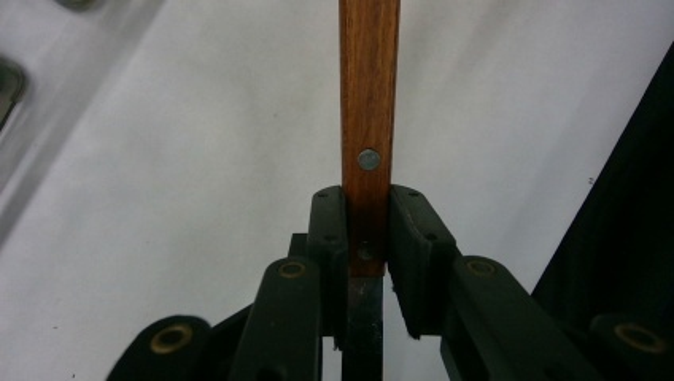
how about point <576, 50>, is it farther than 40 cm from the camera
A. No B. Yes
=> A. No
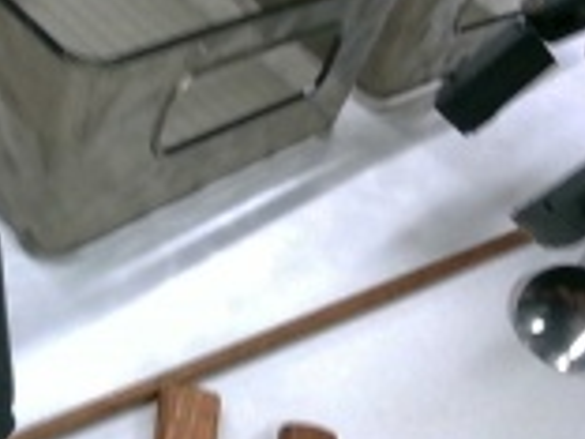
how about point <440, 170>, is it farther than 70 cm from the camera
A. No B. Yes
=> A. No
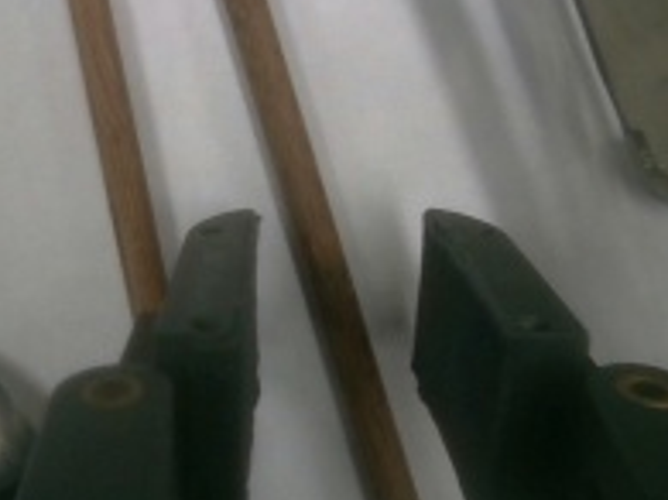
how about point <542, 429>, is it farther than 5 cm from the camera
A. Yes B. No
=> A. Yes
